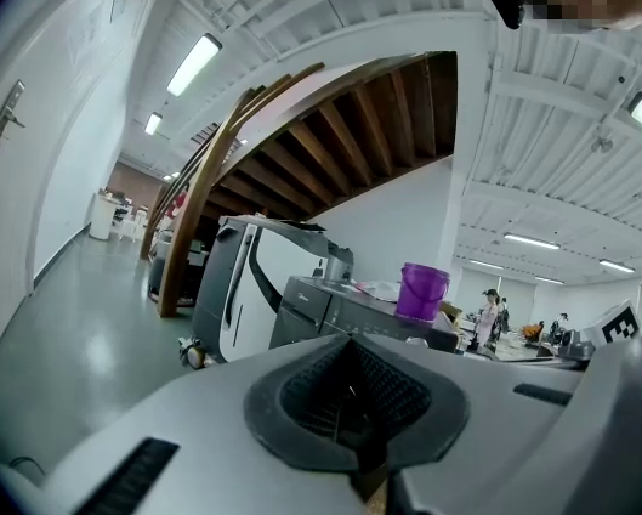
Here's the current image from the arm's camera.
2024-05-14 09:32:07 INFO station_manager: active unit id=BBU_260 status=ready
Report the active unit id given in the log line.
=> The active unit id is BBU_260.
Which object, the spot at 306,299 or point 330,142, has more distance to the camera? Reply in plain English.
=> Looks like point 330,142.
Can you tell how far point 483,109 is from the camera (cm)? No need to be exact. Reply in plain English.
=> Approximately 80 centimetres.
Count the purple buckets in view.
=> There is one purple bucket.
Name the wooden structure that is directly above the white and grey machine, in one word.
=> Staircase
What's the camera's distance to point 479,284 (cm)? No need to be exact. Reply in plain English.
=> Roughly 344 centimetres from the viewpoint.
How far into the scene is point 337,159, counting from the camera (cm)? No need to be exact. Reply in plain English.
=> About 164 centimetres.
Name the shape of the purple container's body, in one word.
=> Cylindrical
